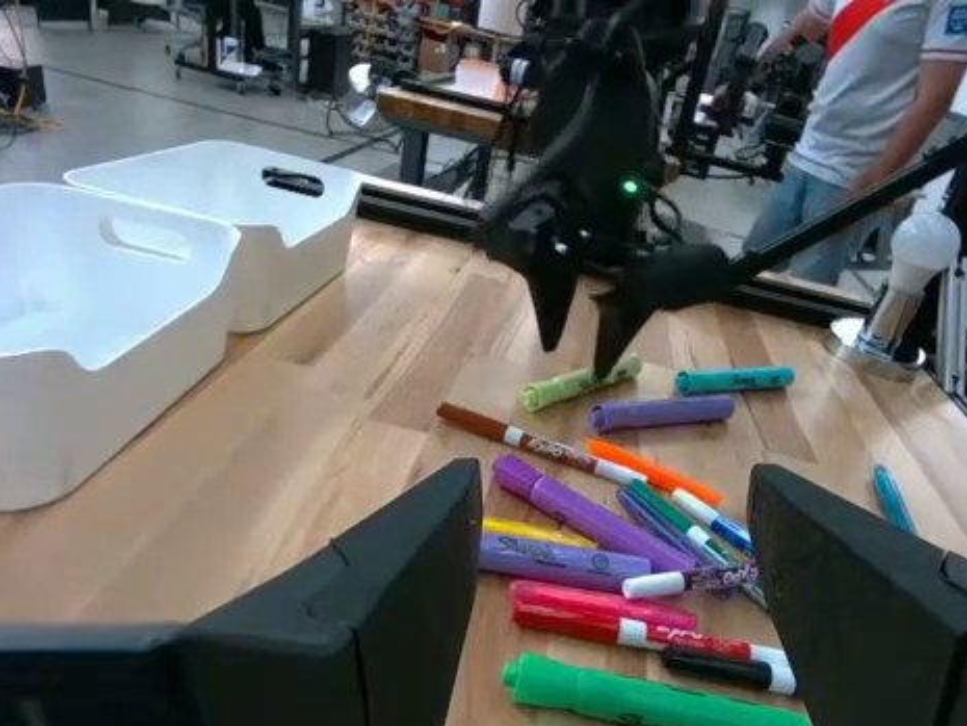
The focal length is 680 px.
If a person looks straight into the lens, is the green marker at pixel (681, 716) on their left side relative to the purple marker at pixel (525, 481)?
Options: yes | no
yes
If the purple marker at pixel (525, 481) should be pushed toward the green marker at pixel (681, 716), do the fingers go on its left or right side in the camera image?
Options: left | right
left
